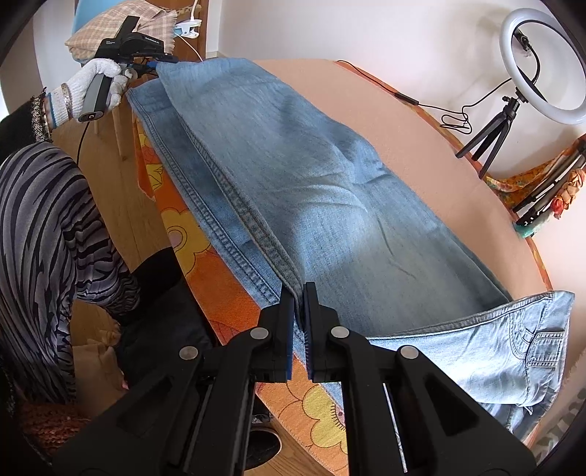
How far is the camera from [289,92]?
32.5 centimetres

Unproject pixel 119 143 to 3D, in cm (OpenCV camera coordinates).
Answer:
(-76.2, -38.5, 70.3)

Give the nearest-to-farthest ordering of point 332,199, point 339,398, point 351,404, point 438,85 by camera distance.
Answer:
1. point 351,404
2. point 339,398
3. point 332,199
4. point 438,85

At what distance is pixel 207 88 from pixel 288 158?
0.217 meters

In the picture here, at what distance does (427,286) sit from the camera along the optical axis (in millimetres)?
196

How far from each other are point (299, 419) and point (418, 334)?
0.385 ft

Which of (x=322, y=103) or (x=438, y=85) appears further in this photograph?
(x=438, y=85)

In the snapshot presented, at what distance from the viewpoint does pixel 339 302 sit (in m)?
0.165

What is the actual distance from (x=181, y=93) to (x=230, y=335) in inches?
13.89

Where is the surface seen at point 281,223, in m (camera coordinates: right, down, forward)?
(-0.011, -0.007, 0.188)

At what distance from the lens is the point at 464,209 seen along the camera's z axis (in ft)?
0.957

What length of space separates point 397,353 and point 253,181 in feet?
0.625

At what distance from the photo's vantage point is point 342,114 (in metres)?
0.347

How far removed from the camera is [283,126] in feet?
0.905

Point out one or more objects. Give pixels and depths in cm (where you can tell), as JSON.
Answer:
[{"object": "ring light", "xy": [541, 66]}, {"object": "peach table", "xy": [421, 146], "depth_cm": 35.6}, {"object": "jeans", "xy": [311, 182], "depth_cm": 22.0}, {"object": "checked cloth", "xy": [142, 24]}]

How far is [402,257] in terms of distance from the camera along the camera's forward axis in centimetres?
20.6

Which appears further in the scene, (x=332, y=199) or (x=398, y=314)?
(x=332, y=199)

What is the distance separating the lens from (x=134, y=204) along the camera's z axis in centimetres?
64.4
